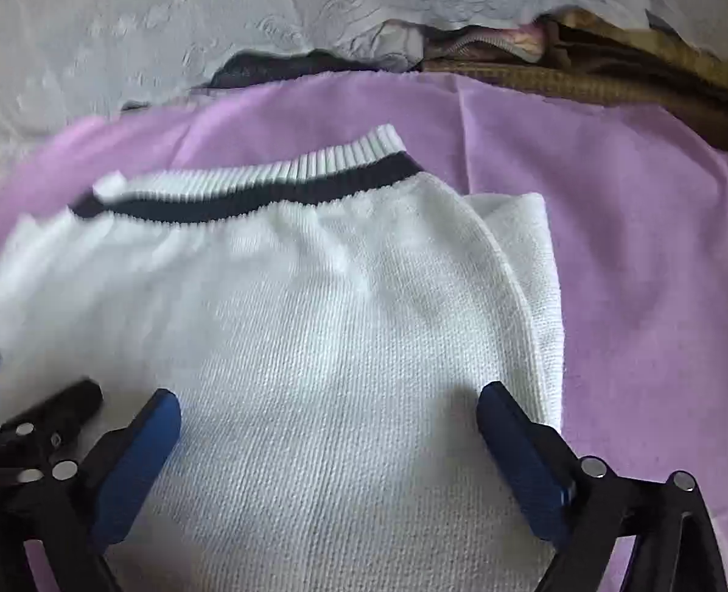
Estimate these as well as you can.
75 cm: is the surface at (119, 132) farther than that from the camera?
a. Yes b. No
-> b
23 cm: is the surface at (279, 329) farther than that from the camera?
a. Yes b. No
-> b
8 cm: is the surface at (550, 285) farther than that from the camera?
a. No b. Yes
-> b
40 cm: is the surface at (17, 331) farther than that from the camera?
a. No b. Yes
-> a
